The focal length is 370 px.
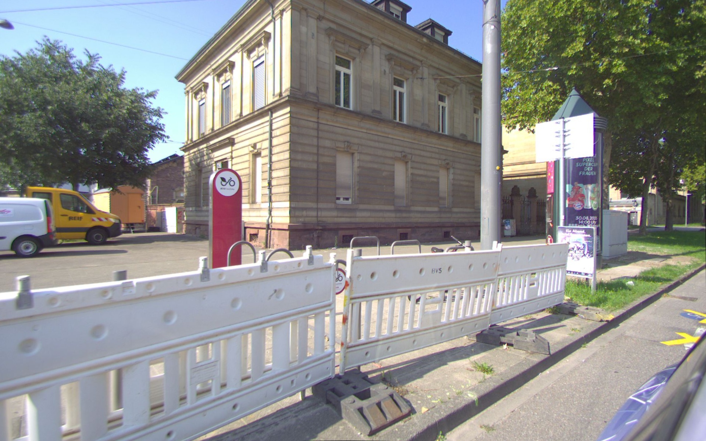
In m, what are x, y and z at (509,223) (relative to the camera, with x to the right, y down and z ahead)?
(10.35, 0.46, 23.37)

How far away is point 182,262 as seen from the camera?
9831mm

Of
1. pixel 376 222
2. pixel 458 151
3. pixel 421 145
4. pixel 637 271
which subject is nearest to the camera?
pixel 637 271

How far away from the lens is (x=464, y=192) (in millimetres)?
20488

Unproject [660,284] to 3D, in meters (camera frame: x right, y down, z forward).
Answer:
(6.61, 1.39, 7.72)

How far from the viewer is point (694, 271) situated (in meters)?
9.99

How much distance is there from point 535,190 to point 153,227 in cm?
2740

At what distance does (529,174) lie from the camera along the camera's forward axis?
29.4 m

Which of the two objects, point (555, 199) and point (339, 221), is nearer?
point (555, 199)

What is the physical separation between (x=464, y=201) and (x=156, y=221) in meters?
20.7

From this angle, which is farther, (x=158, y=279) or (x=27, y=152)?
(x=27, y=152)

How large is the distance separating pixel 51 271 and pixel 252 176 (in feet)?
27.7

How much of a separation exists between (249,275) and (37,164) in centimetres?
1514

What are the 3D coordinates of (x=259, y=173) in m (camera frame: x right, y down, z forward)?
(-3.83, -1.79, 15.79)

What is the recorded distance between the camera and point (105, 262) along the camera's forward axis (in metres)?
9.93

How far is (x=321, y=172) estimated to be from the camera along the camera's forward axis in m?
14.1

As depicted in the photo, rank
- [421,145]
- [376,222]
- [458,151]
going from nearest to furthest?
[376,222], [421,145], [458,151]

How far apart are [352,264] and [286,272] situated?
208 cm

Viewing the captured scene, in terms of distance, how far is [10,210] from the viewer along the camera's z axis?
433 inches

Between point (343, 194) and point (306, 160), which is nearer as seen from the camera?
point (306, 160)

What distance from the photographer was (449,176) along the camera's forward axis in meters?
20.0

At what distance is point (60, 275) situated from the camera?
771cm

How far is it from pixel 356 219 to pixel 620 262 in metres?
9.26
